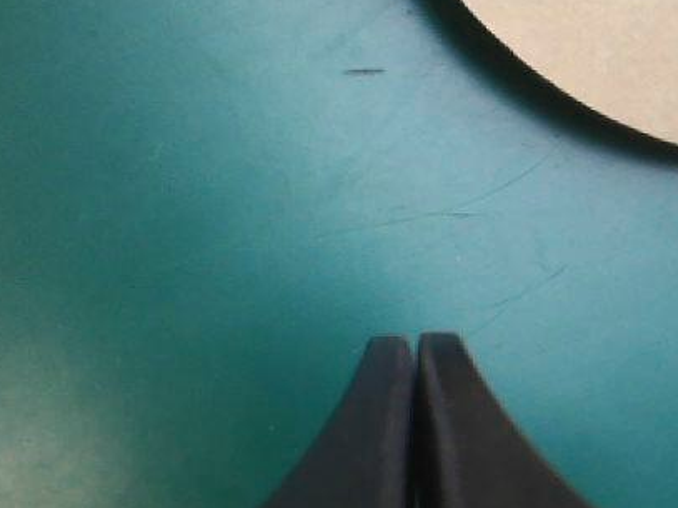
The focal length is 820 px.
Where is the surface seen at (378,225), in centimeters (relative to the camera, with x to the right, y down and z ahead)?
(0.9, -0.6, 18.5)

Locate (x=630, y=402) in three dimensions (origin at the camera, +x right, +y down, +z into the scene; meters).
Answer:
(0.064, 0.033, 0.181)

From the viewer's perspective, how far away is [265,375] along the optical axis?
183 mm

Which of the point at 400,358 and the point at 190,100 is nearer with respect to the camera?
the point at 400,358

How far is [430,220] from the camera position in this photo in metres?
0.185

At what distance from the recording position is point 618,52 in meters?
0.185

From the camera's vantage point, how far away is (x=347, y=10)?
0.189m

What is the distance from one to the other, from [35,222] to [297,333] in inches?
2.42

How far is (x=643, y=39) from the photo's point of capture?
0.185 meters

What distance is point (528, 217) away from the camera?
7.27 inches

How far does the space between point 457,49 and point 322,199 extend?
0.047 meters

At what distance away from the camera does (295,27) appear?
0.188m

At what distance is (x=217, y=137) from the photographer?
0.187m

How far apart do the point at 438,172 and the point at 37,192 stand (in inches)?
3.47

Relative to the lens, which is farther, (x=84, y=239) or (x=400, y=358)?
(x=84, y=239)

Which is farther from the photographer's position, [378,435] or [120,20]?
[120,20]

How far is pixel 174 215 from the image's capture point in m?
0.186

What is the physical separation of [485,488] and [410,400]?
21 mm

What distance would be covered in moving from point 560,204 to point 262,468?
0.286 ft

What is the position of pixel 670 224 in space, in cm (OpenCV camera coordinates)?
(7.6, -0.7, 18.4)

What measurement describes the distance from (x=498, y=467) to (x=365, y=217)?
107 millimetres
